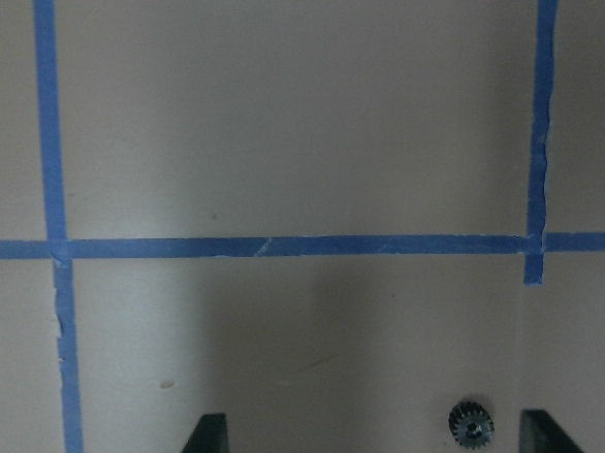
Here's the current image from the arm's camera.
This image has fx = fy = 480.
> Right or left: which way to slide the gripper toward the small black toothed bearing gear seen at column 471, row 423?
Right.
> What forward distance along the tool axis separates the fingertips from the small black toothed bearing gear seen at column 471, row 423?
9.0 centimetres.
